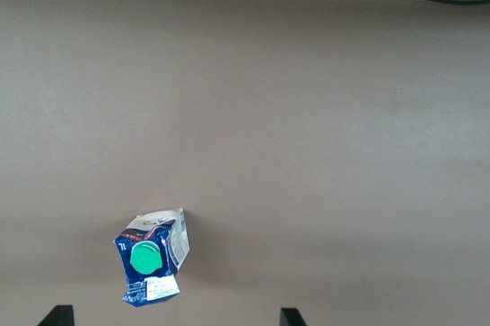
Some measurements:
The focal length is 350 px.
From where the picture was taken, the green cap is about 13.9 in away.
Side to side, the width of the green cap is about 1.2 in.
